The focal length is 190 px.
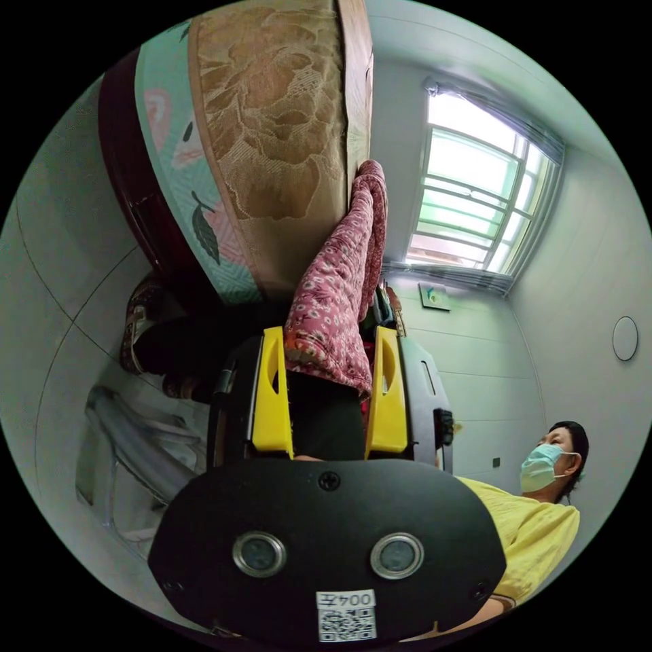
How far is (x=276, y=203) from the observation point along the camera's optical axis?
0.686ft

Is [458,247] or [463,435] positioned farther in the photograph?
[458,247]

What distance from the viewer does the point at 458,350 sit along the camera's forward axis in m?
2.09

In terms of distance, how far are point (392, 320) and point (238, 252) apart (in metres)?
1.23

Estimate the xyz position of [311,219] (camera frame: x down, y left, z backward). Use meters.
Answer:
(-0.159, 0.023, -0.244)

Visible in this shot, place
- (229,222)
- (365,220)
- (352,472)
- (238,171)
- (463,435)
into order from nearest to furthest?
(352,472)
(238,171)
(229,222)
(365,220)
(463,435)

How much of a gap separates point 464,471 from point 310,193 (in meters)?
2.38

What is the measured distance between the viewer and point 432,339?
2.21 metres

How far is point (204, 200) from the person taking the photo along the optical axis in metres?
0.19

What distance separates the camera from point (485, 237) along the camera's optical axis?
201.6cm

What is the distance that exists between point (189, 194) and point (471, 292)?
137.97 inches

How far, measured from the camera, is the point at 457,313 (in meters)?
2.39

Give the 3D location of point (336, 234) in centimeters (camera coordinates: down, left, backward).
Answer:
(-15.1, -1.3, -27.5)

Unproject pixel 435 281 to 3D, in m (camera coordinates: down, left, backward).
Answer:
(-0.809, -1.701, -2.716)

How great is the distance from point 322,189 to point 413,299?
8.849 ft

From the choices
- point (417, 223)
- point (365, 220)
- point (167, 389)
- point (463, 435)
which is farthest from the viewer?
point (417, 223)

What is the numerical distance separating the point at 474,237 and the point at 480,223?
24.8cm

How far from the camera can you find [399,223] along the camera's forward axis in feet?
7.17

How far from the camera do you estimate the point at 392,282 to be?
2771 mm

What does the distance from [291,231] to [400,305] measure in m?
2.46

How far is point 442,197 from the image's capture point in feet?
5.92

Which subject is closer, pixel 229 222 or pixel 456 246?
pixel 229 222

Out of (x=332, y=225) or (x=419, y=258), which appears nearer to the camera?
(x=332, y=225)
